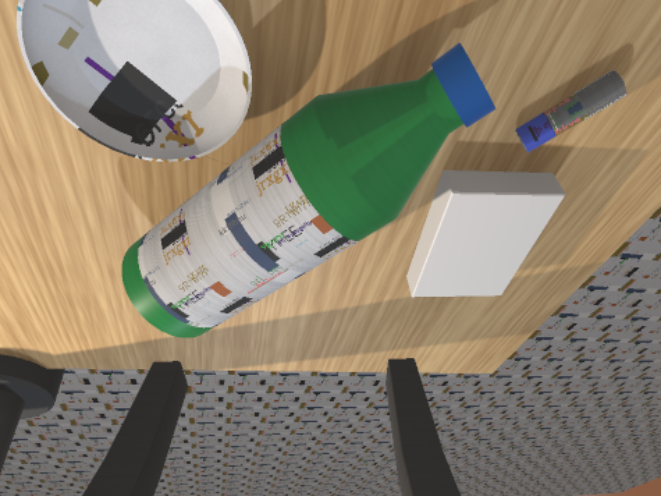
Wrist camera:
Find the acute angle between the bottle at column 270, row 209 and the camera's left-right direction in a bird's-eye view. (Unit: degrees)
38 deg.
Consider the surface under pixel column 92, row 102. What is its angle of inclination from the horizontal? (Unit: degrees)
35 deg.
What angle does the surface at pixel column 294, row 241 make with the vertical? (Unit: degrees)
81 deg.
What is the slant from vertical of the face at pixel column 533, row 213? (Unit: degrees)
90 deg.
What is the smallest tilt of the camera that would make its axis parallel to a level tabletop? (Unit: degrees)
43 deg.
